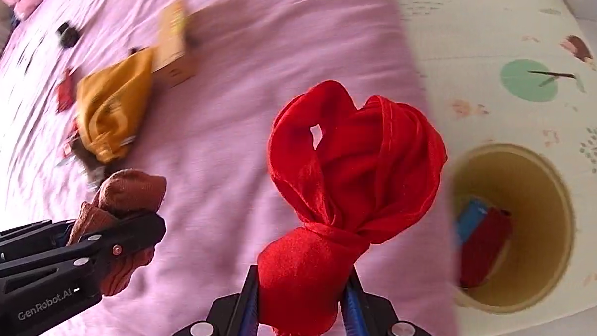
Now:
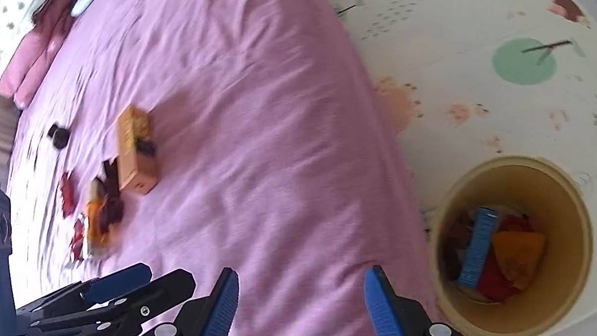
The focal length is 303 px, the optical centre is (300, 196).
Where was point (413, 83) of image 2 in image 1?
[423, 71]
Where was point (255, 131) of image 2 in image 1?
[324, 42]
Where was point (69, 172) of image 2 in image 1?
[74, 69]
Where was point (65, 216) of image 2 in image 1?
[58, 113]
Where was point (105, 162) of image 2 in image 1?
[134, 49]
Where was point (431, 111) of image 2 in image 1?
[435, 99]
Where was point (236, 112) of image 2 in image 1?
[304, 24]
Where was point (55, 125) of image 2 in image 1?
[65, 24]
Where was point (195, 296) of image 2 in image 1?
[226, 186]
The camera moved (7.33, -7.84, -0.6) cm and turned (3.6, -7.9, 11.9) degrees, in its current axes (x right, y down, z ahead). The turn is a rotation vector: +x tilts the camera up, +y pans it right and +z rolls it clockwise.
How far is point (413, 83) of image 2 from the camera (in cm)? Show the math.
Match in image 1: (423, 71)
Lens distortion: too large to triangulate
Depth ≈ 73.1 cm
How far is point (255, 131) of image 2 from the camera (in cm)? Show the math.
Match in image 1: (324, 42)
Lens distortion: too large to triangulate
Depth ≈ 28.2 cm
